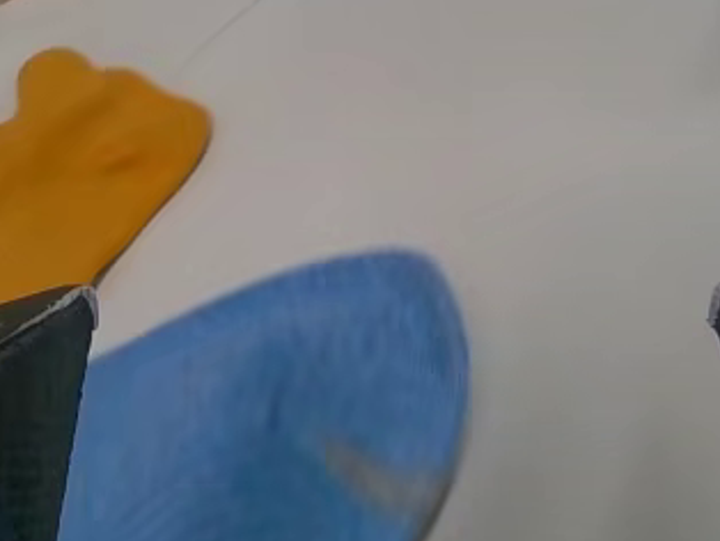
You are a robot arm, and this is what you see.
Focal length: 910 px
How far is it from the surface at <51, 193> over to the surface at <79, 257> (millimetres)? Number only.
=> 33
Identify the one closer to the camera: the surface at <459, 315> or the surface at <79, 257>.
=> surface at <459, 315>
which is deeper the surface at <214, 347> or the surface at <58, 193>
=> surface at <58, 193>
Need depth of the surface at <186, 425> from the camera. Report lengths in millimetres. Number only.
=> 177
The surface at <51, 193> — depth (millimetres)? Number only.
=> 253
Please determine how far apart the surface at <214, 347> and the surface at <186, 425> are. Report lengths in millimetres. Number only.
=> 19
